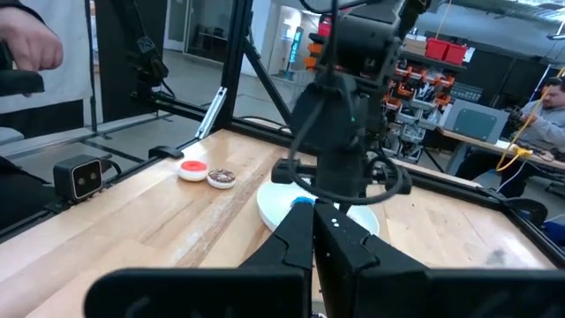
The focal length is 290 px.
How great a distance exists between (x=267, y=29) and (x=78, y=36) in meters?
3.098

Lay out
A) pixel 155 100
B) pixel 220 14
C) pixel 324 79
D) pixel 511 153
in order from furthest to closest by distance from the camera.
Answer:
pixel 220 14
pixel 511 153
pixel 155 100
pixel 324 79

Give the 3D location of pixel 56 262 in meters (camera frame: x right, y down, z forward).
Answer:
(-0.223, 0.100, 0.278)

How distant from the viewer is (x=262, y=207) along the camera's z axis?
425 mm

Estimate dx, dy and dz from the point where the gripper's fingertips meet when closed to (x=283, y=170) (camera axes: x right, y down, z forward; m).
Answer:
(-0.011, -0.005, 0.274)

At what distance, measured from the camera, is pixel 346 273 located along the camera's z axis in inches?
2.46

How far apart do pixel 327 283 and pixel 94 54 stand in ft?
8.799

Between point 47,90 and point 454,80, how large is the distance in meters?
2.795

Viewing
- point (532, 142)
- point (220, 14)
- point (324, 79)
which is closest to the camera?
point (324, 79)

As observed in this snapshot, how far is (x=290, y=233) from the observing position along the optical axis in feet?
0.242

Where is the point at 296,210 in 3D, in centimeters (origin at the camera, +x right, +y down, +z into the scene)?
(0.4, 1.6, 9.2)

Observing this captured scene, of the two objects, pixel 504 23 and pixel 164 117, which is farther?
pixel 504 23

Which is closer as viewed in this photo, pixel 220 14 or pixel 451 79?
pixel 451 79

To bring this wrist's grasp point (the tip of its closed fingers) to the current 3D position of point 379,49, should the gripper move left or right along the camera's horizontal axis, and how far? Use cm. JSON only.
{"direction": "right", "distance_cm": 8.9}

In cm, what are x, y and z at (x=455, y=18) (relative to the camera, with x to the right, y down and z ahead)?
(225.9, -186.0, 373.9)

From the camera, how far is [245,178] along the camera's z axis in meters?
0.535

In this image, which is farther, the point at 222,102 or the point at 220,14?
the point at 220,14

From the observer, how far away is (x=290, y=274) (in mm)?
35

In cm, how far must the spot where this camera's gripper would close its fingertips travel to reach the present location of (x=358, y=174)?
22.0

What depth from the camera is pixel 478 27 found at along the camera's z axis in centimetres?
366.5

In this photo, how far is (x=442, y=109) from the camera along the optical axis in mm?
2112

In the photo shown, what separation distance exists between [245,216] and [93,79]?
2412 millimetres

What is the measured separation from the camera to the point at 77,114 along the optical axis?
7.170ft

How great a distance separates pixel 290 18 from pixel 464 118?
3.350 meters

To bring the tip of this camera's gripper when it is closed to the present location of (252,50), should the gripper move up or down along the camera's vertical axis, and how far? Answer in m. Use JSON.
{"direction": "up", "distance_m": 0.282}

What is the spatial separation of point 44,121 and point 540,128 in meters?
3.463

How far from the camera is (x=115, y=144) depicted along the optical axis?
2.254 m
